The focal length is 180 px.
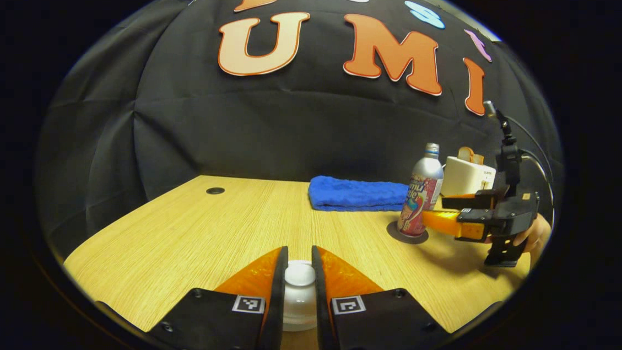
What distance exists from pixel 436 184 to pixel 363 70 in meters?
0.416

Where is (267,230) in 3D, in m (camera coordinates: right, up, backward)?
(-0.083, -0.123, -0.318)

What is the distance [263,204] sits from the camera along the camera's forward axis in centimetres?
43.7

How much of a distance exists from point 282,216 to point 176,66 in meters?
0.696

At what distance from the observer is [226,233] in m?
0.282

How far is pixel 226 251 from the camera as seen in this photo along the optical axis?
23.4cm

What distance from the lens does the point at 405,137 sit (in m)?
0.515

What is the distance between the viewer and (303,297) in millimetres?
82

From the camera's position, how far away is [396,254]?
0.806 ft

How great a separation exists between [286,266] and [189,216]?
0.324m

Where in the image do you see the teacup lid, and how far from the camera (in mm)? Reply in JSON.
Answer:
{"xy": [299, 274], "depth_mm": 102}

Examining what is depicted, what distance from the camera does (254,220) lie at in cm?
35.0

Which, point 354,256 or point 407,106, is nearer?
point 354,256

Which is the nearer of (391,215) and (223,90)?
(391,215)

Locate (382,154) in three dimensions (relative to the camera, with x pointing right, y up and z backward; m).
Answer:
(0.239, 0.079, -0.549)

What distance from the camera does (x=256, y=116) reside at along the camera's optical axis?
1.683 ft

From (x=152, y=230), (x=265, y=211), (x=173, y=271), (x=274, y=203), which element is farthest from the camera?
(x=274, y=203)

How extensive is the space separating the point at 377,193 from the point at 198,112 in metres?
0.646
